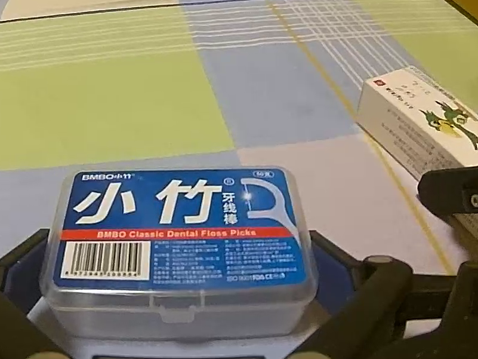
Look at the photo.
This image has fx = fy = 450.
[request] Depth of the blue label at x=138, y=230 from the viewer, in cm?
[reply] 13.3
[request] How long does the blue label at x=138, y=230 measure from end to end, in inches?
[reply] 2.9
